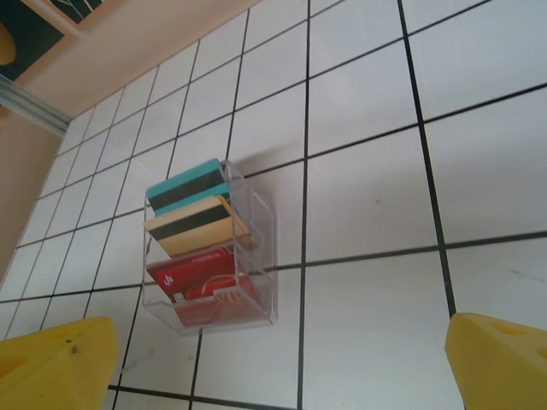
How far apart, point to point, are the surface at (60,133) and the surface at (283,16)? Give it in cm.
63.7 centimeters
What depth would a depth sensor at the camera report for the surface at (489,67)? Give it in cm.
24.3 centimeters
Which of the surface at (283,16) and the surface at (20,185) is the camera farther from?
the surface at (20,185)
